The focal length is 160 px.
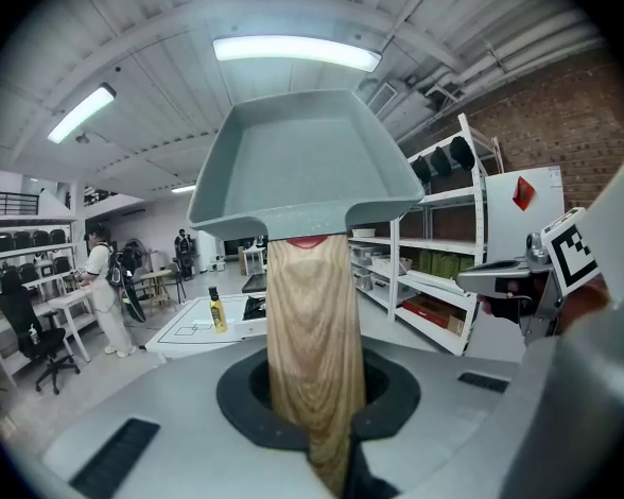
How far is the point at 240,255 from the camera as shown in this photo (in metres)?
4.445

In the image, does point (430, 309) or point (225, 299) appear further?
point (430, 309)

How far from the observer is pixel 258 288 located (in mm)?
1564

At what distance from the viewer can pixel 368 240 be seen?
2.361 metres

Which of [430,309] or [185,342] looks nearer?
[185,342]

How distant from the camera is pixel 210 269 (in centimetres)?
537.5

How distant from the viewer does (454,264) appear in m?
1.287

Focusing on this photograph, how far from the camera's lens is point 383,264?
204.9 cm

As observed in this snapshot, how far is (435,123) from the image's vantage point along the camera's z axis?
1456mm

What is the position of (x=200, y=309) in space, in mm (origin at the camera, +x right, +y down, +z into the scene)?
(-680, 362, 823)

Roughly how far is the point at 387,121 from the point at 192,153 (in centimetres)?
337.8

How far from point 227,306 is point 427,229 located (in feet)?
7.786

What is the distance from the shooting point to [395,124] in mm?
1718

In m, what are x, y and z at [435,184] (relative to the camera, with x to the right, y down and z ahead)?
(1.617, -0.865, 1.715)

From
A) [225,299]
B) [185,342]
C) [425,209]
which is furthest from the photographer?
[425,209]

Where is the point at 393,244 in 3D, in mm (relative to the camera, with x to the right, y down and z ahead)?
(946, -58, 1751)

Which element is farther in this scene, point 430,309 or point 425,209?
point 425,209

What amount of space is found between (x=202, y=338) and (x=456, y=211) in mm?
2507

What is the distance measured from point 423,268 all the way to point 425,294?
0.491 metres

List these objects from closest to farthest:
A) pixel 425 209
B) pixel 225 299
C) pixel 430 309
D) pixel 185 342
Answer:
1. pixel 185 342
2. pixel 225 299
3. pixel 430 309
4. pixel 425 209

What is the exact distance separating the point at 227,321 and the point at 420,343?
1.754m

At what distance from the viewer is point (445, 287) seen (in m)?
1.219

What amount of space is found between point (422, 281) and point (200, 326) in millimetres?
1893
